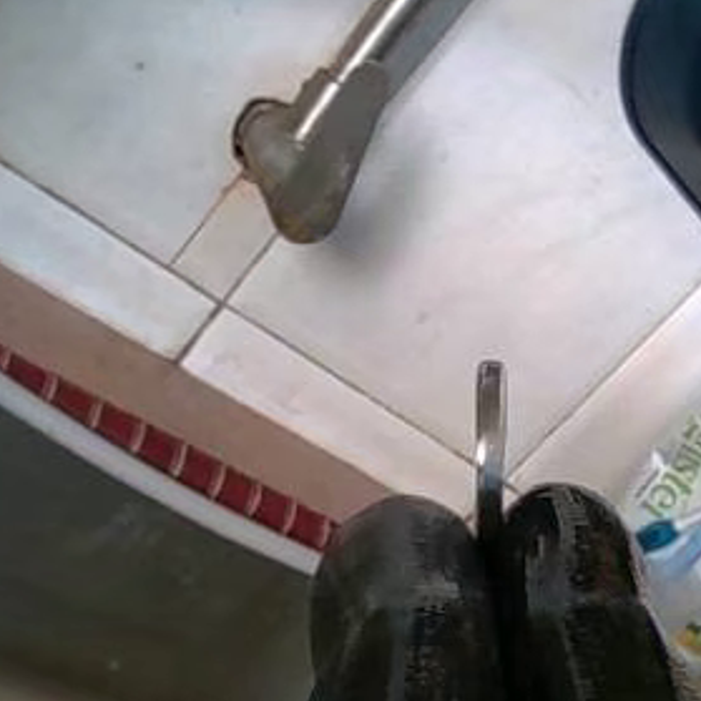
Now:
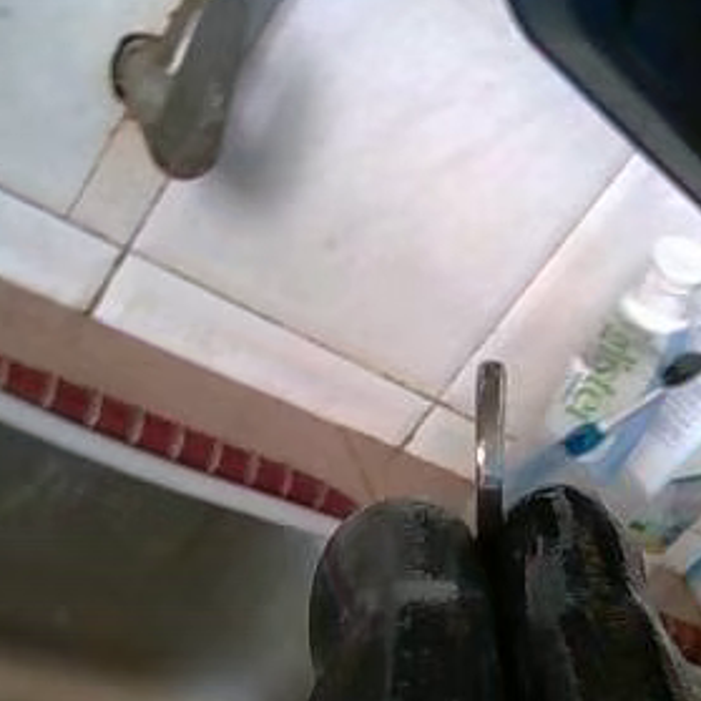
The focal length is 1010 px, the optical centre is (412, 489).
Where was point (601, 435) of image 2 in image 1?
[675, 534]
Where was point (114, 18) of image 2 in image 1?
[244, 81]
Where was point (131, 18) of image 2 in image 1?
[261, 83]
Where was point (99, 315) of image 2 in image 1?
[187, 365]
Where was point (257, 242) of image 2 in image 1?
[350, 309]
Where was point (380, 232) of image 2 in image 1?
[471, 310]
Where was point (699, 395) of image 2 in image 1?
out of view
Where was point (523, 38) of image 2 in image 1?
[635, 138]
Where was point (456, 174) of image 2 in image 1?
[552, 261]
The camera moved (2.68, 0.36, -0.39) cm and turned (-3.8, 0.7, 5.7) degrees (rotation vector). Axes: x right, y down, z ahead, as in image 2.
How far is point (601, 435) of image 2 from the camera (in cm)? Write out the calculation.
In image 1: (675, 534)
Lens distortion: small
With the camera's turn undone = (675, 534) rotated by (3.8, -0.7, -5.7) degrees = (662, 441)
Parallax in x = 662 − 601 = 61 px
Pixels from centre = 662 − 412 = 250 px
Depth = (focal length × move right − pixels from centre × move ahead) / parallax = (1010 × 2.68 − 250 × (-0.39)) / 61 = (2706.8 − (-97.5)) / 61 = 2804.3 / 61 = 46.0 cm
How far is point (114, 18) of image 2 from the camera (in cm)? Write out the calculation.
In image 1: (244, 81)
Lens distortion: small
With the camera's turn undone = (244, 81) rotated by (3.8, -0.7, -5.7) degrees = (182, 20)
Parallax in x = 182 − 114 = 68 px
Pixels from centre = 182 − 412 = -230 px
Depth = (focal length × move right − pixels from centre × move ahead) / parallax = (1010 × 2.68 − (-230) × (-0.39)) / 68 = (2706.8 − 89.7) / 68 = 2617.1 / 68 = 38.5 cm
